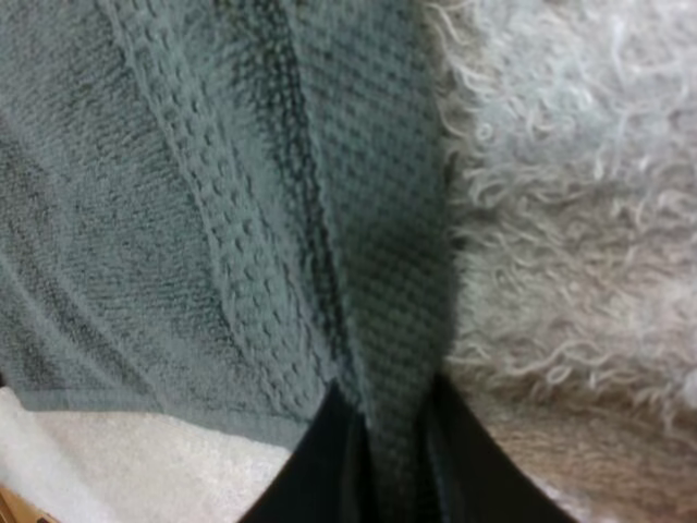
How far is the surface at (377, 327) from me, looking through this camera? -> 10.5 cm
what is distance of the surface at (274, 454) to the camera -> 18.8 cm
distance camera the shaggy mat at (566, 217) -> 8.9 cm
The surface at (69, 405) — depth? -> 29.8 cm
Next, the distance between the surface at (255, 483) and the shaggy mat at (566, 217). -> 15.1 cm
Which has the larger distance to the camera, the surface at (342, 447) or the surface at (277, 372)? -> the surface at (277, 372)
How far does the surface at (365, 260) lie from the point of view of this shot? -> 10.4 cm
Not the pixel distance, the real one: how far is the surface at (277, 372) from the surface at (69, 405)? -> 18.5 cm
